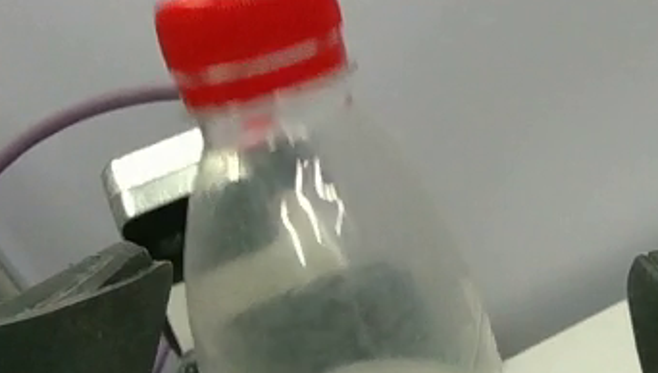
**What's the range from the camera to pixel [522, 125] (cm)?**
Close to 78.9 centimetres.

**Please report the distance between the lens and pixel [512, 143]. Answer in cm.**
About 79.4 centimetres.

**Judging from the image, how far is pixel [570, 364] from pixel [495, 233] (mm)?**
About 147 millimetres, straight-line.

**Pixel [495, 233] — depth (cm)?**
It's about 83.3 centimetres away.

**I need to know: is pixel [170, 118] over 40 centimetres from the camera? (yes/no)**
Yes

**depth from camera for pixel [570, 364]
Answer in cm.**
Approximately 80.7 centimetres.

